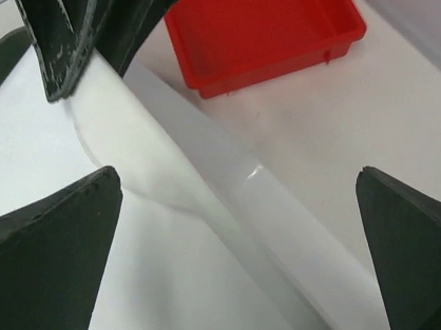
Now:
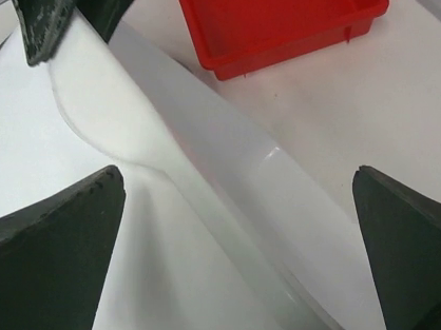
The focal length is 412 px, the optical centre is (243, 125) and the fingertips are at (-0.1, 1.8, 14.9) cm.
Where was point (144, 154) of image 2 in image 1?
[164, 185]
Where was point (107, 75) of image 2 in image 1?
[126, 112]
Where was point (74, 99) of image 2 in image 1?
[97, 134]
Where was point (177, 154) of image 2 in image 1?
[197, 183]
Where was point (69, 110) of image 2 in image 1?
[92, 147]
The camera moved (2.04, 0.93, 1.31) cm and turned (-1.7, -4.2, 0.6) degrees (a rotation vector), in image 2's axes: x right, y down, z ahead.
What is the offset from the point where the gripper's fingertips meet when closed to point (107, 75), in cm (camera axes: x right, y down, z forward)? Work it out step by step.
Same point in image 1: (126, 112)
Lens distortion: small
With the camera's turn undone = (126, 112) rotated by (1.7, 4.2, -0.6) degrees = (158, 101)
Disparity in x = 158 - 107 = 51 px
Pixels from centre = 158 - 243 = -85 px
Depth = (focal length * move right - pixels from centre * move ahead) / disparity = (412 * 2.04 - (-85) * 1.31) / 51 = (840.48 - (-111.35)) / 51 = 951.83 / 51 = 18.7 cm
Right of the camera = (x - centre x) * depth / focal length = (107 - 243) * 18.7 / 412 = -6.2 cm
Down from the camera = (y - centre y) * depth / focal length = (75 - 125) * 18.7 / 412 = -2.3 cm
From the fingertips = (right, down, depth) - fingertips = (-6.2, -2.3, 18.7) - (-0.1, 1.8, 14.9) = (-6.1, -4.1, 3.8) cm
Between the fingers? no
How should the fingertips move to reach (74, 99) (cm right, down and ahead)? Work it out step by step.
Same point in image 1: (97, 134)
Lens distortion: small
With the camera's turn undone = (97, 134) rotated by (1.7, 4.2, -0.6) degrees = (130, 123)
Disparity in x = 130 - 74 = 56 px
Pixels from centre = 130 - 243 = -113 px
Depth = (focal length * move right - pixels from centre * move ahead) / disparity = (412 * 2.04 - (-113) * 1.31) / 56 = (840.48 - (-148.03)) / 56 = 988.51 / 56 = 17.7 cm
Right of the camera = (x - centre x) * depth / focal length = (74 - 243) * 17.7 / 412 = -7.3 cm
Down from the camera = (y - centre y) * depth / focal length = (99 - 125) * 17.7 / 412 = -1.1 cm
From the fingertips = (right, down, depth) - fingertips = (-7.3, -1.1, 17.7) - (-0.1, 1.8, 14.9) = (-7.2, -2.9, 2.8) cm
Between the fingers? no
